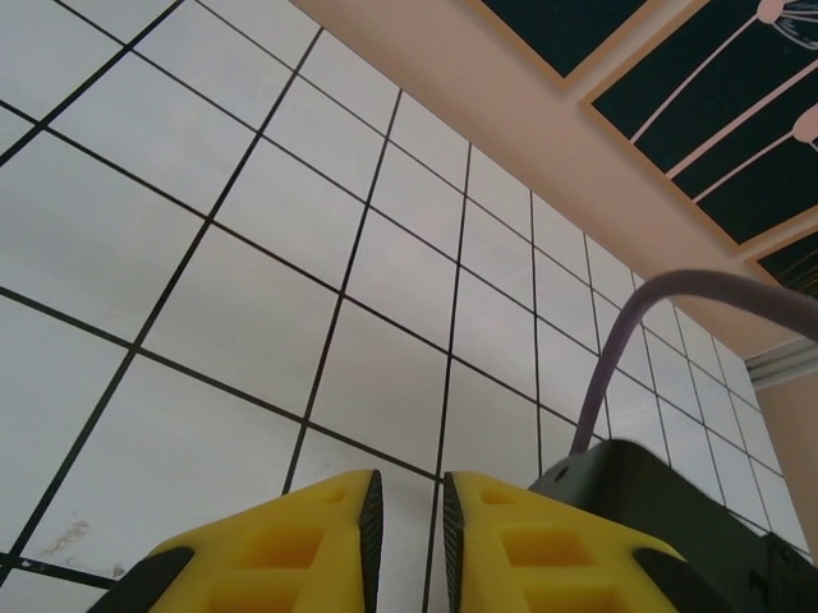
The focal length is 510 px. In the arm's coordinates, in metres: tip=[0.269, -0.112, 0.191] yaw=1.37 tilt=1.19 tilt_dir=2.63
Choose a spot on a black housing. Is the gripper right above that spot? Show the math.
Black housing: pixel (665, 512)
Where the gripper would land: (145, 590)
Gap right in the picture ≈ 0.075 m
Gap up in the picture ≈ 0.007 m
Picture right, in the arm's axes = (cos(yaw), sin(yaw)) = (cos(1.37), sin(1.37)) = (0.199, 0.980)
Picture up, in the arm's axes = (-sin(yaw), cos(yaw)) = (-0.980, 0.199)
Move = gap right × picture right + gap up × picture up = 0.075 × (0.199, 0.980) + 0.007 × (-0.980, 0.199) = (0.008, 0.075) m
Target = tip + move = (0.269, -0.112) + (0.008, 0.075) = (0.277, -0.037) m
Distance to move = √(0.008² + 0.075²) = 0.075 m
Lined up (within 0.02 m)? 0.075 ≥ 0.02, so no
